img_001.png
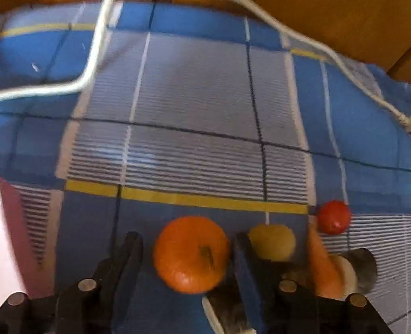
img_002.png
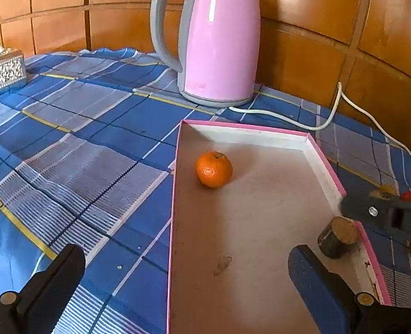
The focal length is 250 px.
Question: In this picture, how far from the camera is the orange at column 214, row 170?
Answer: About 24.8cm.

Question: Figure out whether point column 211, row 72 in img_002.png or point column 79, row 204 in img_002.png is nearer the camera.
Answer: Point column 79, row 204 in img_002.png.

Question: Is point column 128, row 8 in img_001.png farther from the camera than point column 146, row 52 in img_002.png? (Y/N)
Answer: N.

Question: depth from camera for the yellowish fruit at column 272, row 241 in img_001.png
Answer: About 13.3cm.

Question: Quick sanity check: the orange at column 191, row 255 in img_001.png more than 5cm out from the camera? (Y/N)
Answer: Y.

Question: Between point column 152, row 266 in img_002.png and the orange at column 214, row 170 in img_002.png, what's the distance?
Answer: About 11.2cm.

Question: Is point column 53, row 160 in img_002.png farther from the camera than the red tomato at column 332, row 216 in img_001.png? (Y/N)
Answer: Y.

